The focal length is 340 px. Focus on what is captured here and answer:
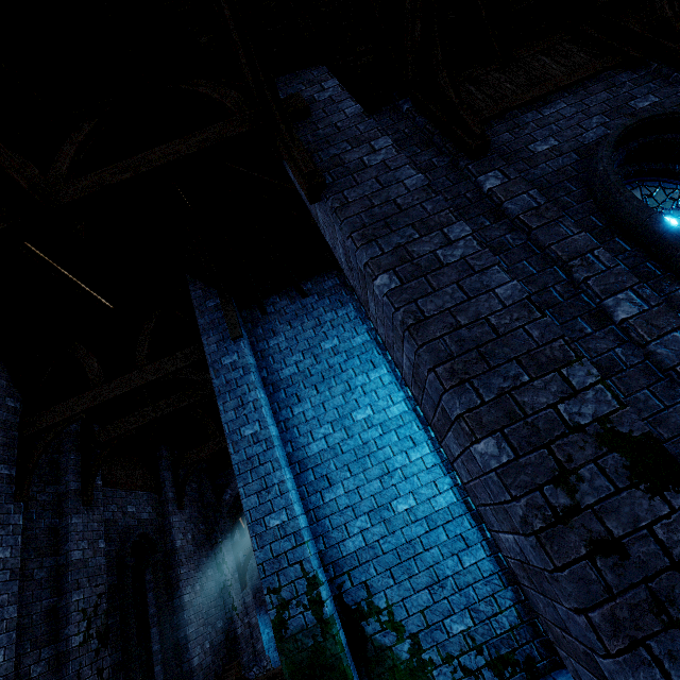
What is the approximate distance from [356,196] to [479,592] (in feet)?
17.5

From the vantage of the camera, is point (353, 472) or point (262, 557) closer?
point (262, 557)

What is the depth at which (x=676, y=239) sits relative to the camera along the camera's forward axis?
3.00 metres

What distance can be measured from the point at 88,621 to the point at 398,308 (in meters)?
9.15

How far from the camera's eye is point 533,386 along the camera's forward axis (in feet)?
7.72

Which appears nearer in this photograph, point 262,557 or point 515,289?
point 515,289

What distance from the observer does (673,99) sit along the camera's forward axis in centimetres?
417

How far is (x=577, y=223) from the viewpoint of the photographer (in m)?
3.53

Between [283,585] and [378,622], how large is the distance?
1390 mm

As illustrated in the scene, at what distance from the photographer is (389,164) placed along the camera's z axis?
363 cm

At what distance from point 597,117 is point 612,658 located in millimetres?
5353

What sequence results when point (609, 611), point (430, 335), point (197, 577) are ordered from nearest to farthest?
point (609, 611)
point (430, 335)
point (197, 577)

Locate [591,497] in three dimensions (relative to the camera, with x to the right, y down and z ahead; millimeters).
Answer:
(1484, 932, 2008)

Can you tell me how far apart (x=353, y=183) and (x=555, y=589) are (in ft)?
12.0

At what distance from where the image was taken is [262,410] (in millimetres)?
5977

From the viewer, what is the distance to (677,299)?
9.86 ft

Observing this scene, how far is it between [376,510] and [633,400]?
12.5 ft

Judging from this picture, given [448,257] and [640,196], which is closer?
[448,257]

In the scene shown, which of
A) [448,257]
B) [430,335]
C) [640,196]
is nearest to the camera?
[430,335]

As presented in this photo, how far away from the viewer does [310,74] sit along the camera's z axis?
4730mm

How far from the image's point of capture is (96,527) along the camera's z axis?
802cm

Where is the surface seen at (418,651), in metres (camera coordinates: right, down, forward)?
(1.02, 4.07, 4.44)

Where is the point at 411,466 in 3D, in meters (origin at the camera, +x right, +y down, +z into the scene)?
(1.15, 2.04, 5.47)
